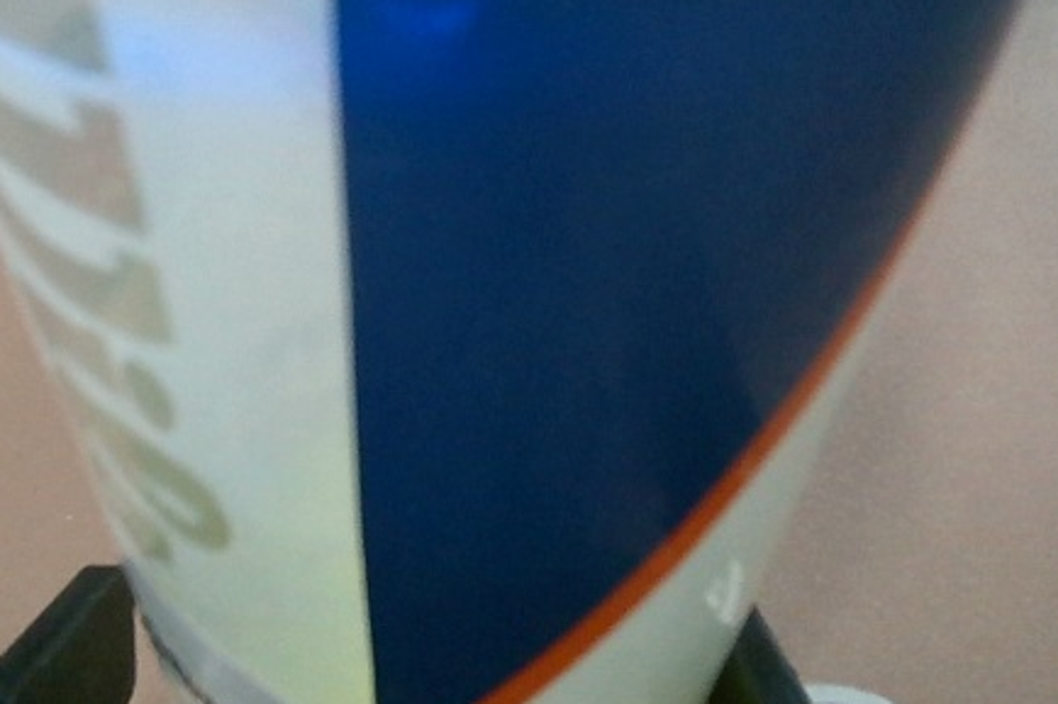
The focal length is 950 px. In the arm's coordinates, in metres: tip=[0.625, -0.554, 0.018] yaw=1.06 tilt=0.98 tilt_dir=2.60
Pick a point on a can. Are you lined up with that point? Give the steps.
Can: at (491, 218)
Going straight down, the gripper lands at: (414, 675)
Gap right in the image ≈ 0.006 m
Gap up in the image ≈ -0.042 m (as if seen from straight overhead; perspective puts the point's pixel above the landing spot)
Image right, in the arm's axes = (cos(yaw), sin(yaw)) = (cos(1.06), sin(1.06)) = (0.489, 0.872)
Image up, in the arm's axes = (-sin(yaw), cos(yaw)) = (-0.872, 0.489)
Move = gap right · image right + gap up · image up = 0.006 · (0.489, 0.872) + (-0.042) · (-0.872, 0.489) = (0.040, -0.015) m
New position = tip + move = (0.625, -0.554) + (0.040, -0.015) = (0.665, -0.569) m
Length of the move = √(0.040² + (-0.015)²) = 0.043 m
Lined up (within 0.02 m)? 0.043 ≥ 0.02, so no
